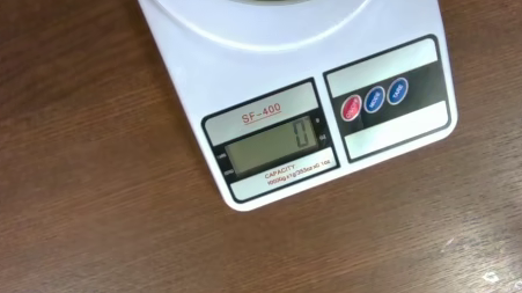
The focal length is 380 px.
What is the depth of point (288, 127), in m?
0.219
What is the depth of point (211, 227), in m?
0.249
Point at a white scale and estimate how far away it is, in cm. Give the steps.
Location: (311, 73)
Opposite edges: (183, 105), (439, 12)
Size in the image = √((439 − 183)² + (105 − 12)²) = 272 px
Real size ≈ 15.2 cm
Distance = focal length × real size ÷ size in the image = 380 × 15.2 ÷ 272 = 21.2 cm
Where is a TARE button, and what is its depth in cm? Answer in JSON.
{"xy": [352, 103], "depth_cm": 21.9}
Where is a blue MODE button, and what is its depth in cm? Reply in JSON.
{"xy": [398, 87], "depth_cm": 22.0}
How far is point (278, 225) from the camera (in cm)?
25.3
